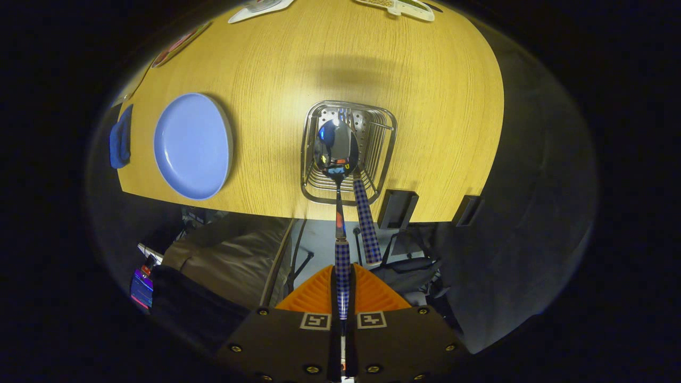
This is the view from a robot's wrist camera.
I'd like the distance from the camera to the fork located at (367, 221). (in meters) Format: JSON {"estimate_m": 0.157}
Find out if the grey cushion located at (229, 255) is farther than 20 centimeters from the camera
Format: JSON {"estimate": true}
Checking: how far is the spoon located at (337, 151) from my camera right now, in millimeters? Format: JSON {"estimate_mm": 165}
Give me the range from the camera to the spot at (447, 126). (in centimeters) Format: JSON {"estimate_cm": 22.1}
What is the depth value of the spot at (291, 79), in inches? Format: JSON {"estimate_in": 6.9}
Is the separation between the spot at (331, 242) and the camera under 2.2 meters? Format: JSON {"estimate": true}
